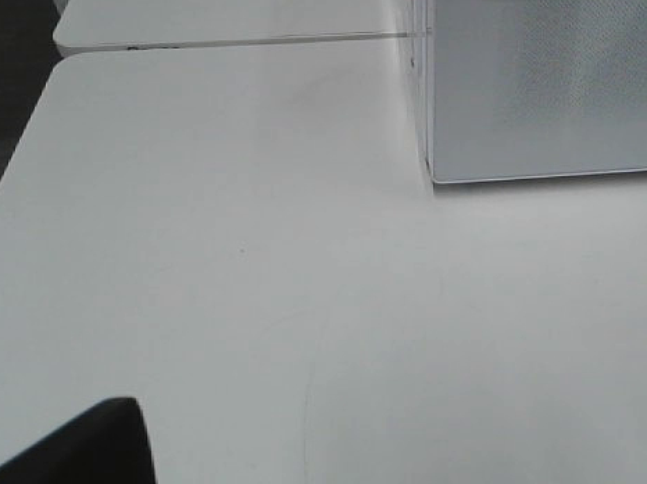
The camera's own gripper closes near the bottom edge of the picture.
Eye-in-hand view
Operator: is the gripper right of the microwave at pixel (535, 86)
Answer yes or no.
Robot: No
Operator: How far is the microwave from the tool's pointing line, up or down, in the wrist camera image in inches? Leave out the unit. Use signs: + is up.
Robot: 1.7
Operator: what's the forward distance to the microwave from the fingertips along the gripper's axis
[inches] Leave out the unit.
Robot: 14.7
